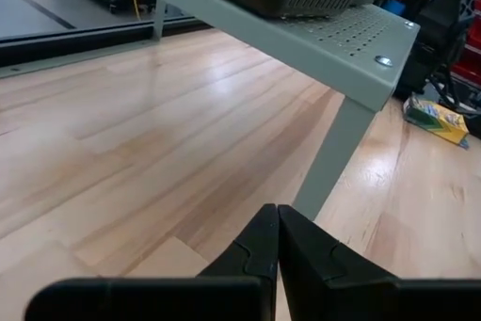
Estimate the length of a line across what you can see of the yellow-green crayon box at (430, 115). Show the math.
Actual size ≈ 10.8 cm
Endpoints: (405, 104), (467, 133)
Apparent size = √((467 − 405)² + (133 − 104)²) = 68 px
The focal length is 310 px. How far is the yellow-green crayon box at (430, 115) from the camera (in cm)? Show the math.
Distance = focal length × actual size / apparent size = 310 × 10.8 / 68 = 49.2 cm
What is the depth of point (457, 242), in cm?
30.9
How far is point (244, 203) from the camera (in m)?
0.26
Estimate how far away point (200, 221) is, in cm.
23.3
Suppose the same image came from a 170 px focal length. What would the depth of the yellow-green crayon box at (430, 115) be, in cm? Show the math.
Distance = focal length × actual size / apparent size = 170 × 10.8 / 68 = 27.0 cm
